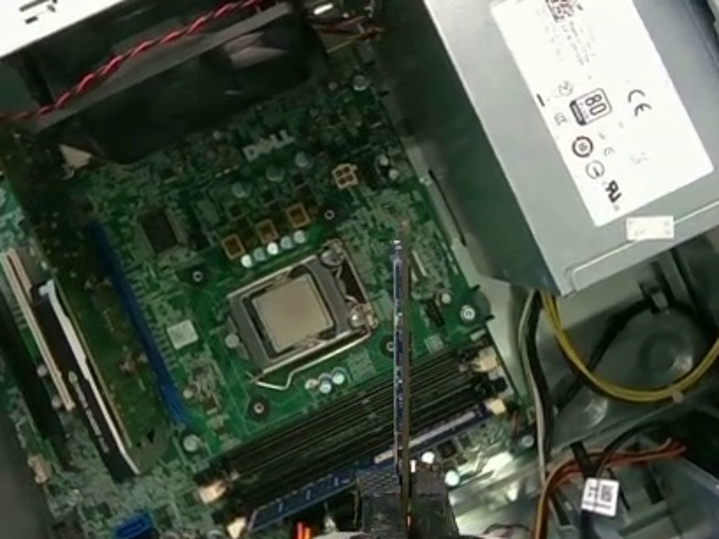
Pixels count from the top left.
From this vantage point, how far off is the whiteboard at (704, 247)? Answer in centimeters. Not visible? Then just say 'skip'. skip
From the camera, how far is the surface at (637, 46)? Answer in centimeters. 21.8 cm
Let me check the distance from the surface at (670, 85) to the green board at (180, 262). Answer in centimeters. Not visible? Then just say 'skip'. 24.5 cm
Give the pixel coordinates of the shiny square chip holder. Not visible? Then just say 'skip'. (296, 311)
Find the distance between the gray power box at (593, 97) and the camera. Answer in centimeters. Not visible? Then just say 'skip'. 21.9 cm
